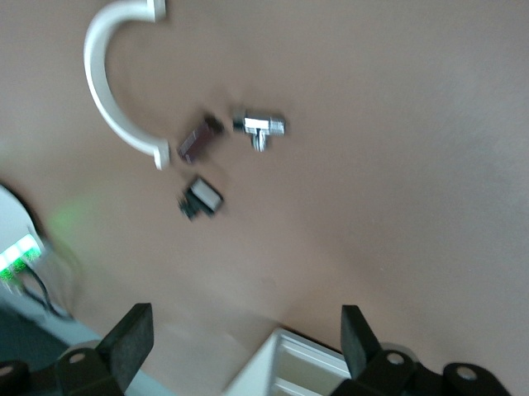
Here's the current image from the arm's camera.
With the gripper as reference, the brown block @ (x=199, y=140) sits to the left.
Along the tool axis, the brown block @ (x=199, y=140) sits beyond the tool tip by 222 millimetres.
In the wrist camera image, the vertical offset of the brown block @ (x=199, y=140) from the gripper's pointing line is 115 millimetres up.
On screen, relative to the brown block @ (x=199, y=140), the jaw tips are lower.
